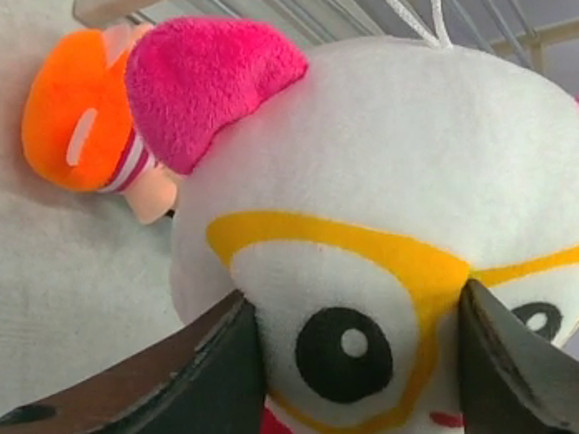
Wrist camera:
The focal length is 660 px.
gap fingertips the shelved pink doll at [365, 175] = 3.3 cm.
